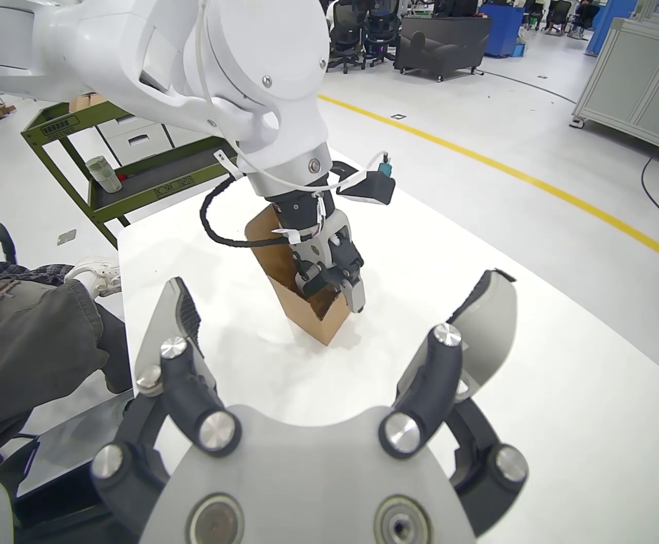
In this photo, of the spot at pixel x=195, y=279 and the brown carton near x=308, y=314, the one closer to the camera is the brown carton near x=308, y=314.
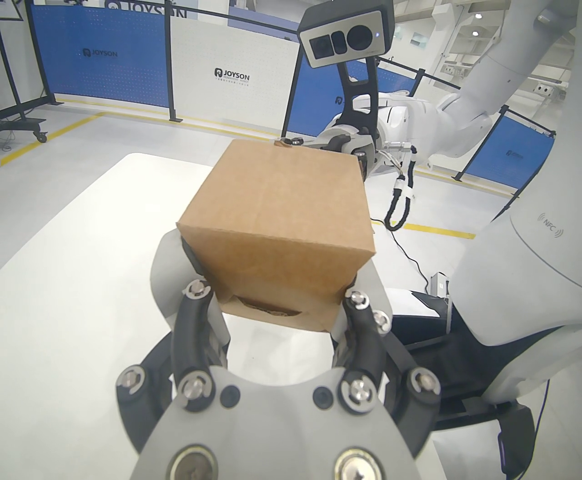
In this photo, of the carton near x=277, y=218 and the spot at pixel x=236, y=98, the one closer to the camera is the carton near x=277, y=218.
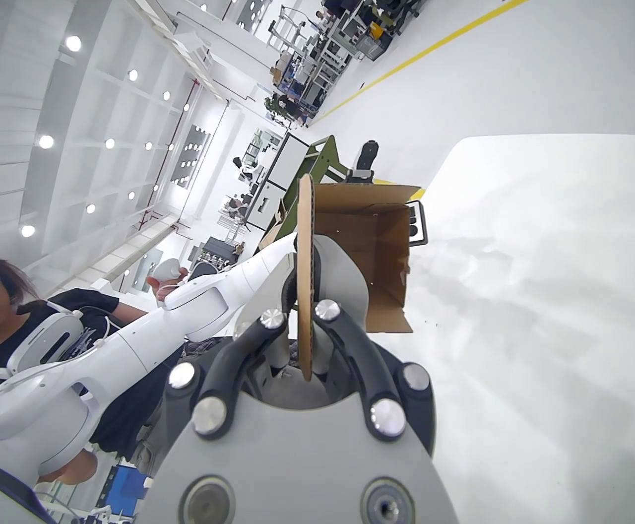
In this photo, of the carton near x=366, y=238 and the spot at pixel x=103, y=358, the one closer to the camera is the carton near x=366, y=238.
